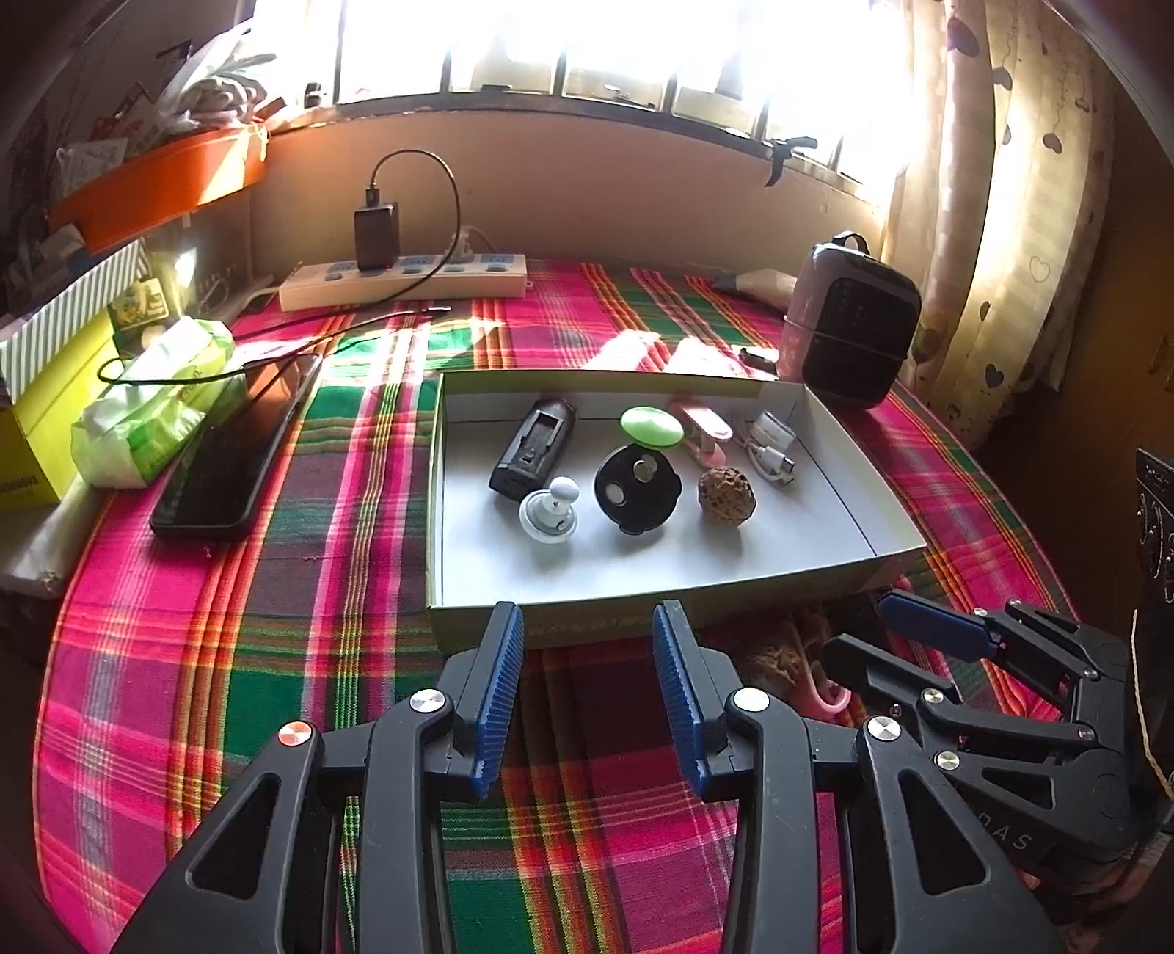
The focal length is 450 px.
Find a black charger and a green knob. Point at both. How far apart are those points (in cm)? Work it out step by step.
Black charger: at (533, 448), depth ~ 21.6 cm
Green knob: at (651, 428), depth ~ 22.3 cm
Offset across the image ~ 6.0 cm
Depth offset = 22.3 - 21.6 = 0.7 cm
Total distance = sqrt(offset across the image**2 + depth offset**2) = sqrt(6.0**2 + 0.7**2) = 6.0 cm
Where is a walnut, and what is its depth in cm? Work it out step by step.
Position in the image: (723, 497)
Edges: (712, 468), (740, 524)
Span in the image = sqrt((740 - 712)**2 + (524 - 468)**2) = 63 px
Real span ~ 3.1 cm
Depth = focal length * real span / span in the image = 450 * 3.1 / 63 = 22.1 cm
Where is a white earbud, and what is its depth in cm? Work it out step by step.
Position in the image: (547, 511)
Edges: (519, 510), (575, 510)
Span in the image = 575 - 519 = 56 px
Real span ~ 2.5 cm
Depth = focal length * real span / span in the image = 450 * 2.5 / 56 = 20.1 cm
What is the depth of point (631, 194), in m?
0.482
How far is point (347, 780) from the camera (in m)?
0.062
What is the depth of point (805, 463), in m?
0.277
